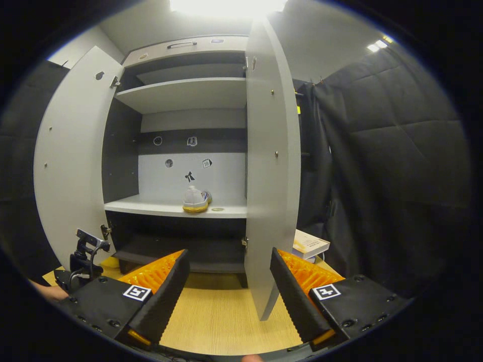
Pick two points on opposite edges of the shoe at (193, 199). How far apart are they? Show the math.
Real size ≈ 6.4 cm
Opposite edges: (184, 196), (207, 205)
Size in pixels = √((207 − 184)² + (205 − 196)²) = 25 px
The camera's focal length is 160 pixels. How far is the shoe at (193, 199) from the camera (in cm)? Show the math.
Depth = focal length × real size ÷ size in pixels = 160 × 6.4 ÷ 25 = 41.0 cm
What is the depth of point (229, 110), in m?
0.640
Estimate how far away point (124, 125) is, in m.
0.487
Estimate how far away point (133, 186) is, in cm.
61.4
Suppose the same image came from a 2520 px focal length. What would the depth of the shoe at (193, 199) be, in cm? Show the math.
Depth = focal length × real size ÷ size in pixels = 2520 × 6.4 ÷ 25 = 645.1 cm
